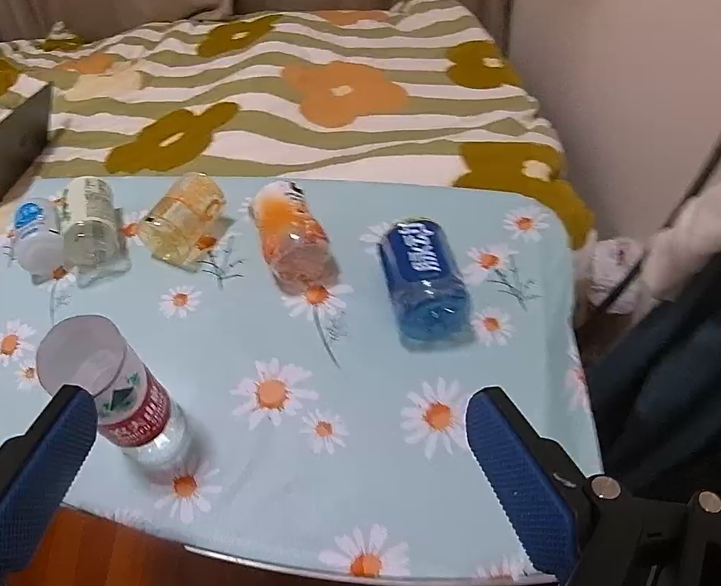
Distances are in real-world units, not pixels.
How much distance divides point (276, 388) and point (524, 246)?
0.940ft

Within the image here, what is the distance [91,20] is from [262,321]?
5.611 feet

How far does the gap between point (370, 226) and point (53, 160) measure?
2.761 feet

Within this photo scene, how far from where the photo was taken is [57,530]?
81.5cm

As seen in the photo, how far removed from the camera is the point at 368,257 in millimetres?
427

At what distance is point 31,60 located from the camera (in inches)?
41.77

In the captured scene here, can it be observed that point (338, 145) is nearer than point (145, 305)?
No

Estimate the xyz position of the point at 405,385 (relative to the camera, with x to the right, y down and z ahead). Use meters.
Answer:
(0.038, 0.075, 0.352)

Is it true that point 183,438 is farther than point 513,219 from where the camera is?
No

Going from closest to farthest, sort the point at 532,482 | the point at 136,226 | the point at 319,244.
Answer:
the point at 532,482 < the point at 319,244 < the point at 136,226

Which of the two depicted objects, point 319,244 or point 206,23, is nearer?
point 319,244

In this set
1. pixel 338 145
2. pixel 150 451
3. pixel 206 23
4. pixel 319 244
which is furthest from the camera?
pixel 206 23

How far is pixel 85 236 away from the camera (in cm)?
37.3

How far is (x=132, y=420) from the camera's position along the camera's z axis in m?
0.25

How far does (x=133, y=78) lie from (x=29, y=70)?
42.7 centimetres

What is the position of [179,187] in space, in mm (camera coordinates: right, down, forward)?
(-176, -104, 399)

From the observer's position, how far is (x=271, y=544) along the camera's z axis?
0.27 metres

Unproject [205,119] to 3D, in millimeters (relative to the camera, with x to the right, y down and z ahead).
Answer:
(-322, -372, 850)

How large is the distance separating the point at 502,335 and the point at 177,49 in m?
1.25

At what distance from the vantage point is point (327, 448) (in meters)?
0.32

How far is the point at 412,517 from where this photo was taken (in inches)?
11.37

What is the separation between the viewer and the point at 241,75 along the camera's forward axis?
92.7cm

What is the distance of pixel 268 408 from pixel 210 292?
131mm
